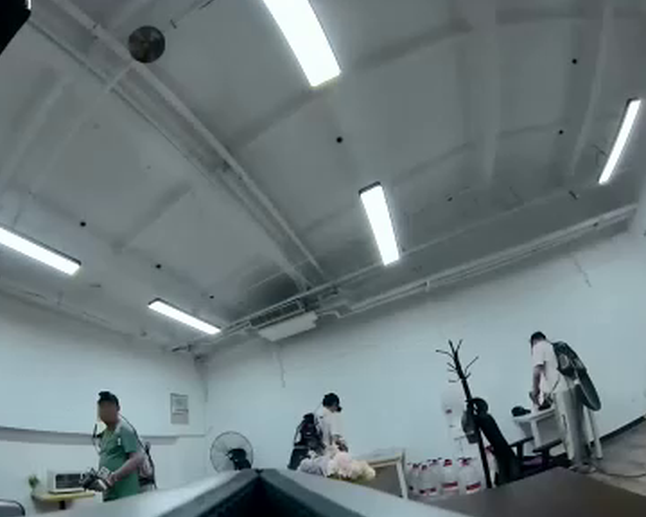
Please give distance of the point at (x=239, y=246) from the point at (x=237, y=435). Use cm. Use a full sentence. A straight line from the point at (x=239, y=246) to the point at (x=237, y=435) would be 279 cm long.
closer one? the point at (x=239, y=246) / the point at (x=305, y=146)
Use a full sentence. Of the point at (x=239, y=246) and the point at (x=305, y=146), the camera is closer to the point at (x=305, y=146).
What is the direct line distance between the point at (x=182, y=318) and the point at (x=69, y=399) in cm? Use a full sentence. The Euclidean distance from the point at (x=182, y=318) to the point at (x=69, y=399) measures 175 cm.
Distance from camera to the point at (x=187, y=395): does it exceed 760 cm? No.
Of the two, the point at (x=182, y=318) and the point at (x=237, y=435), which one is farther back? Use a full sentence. Of the point at (x=182, y=318) and the point at (x=237, y=435), the one sitting further away is the point at (x=237, y=435).
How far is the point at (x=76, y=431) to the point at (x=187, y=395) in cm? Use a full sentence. The Euclidean distance from the point at (x=76, y=431) to the point at (x=187, y=395) measures 198 cm.
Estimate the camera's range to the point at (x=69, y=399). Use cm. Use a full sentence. In this image, the depth of the point at (x=69, y=399) is roughly 200 cm.
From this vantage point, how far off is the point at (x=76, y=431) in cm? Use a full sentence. The distance from the camera to the point at (x=76, y=431) is 188 cm.
